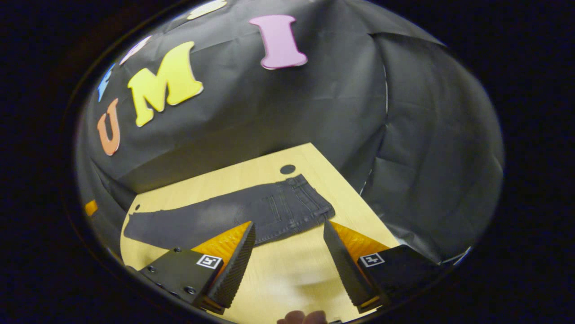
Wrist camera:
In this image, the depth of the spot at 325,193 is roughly 0.336 m.
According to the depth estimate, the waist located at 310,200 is 0.317 m from the camera.
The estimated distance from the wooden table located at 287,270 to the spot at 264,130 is 0.472 m.
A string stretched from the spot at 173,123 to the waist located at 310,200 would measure 0.521 m.
